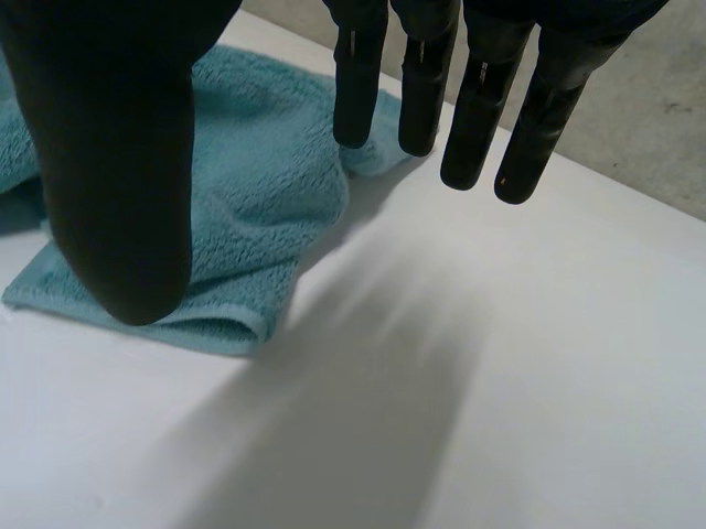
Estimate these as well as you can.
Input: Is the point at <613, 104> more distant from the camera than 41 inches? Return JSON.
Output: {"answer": false}
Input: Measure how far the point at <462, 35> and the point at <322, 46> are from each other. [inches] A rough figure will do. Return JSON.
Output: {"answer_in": 9}
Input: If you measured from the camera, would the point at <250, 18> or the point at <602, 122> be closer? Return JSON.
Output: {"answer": "point at <602, 122>"}
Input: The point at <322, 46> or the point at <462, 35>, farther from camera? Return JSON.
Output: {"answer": "point at <322, 46>"}
